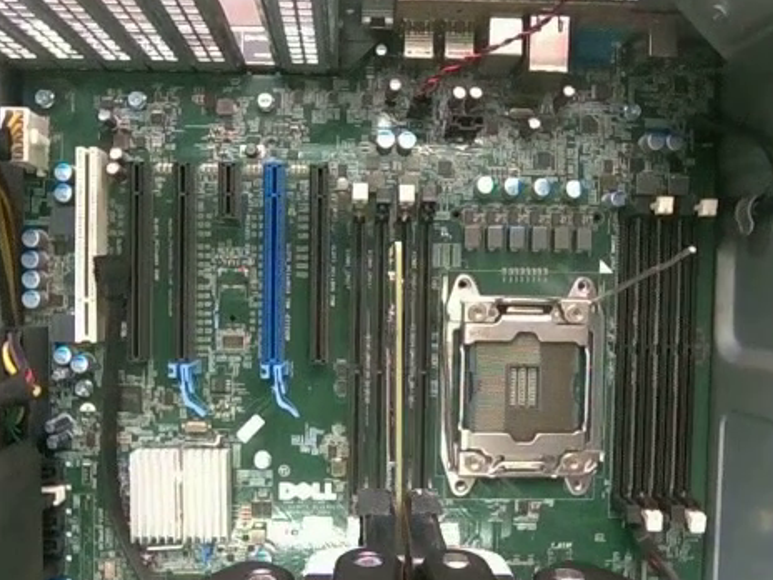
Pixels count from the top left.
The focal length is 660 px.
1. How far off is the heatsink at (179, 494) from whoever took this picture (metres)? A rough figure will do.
0.30 metres
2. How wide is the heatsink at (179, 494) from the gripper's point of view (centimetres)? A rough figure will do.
5 centimetres
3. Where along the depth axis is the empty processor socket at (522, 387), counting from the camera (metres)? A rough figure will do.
0.31 metres
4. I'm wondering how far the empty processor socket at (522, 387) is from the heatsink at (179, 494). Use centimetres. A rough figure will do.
17 centimetres
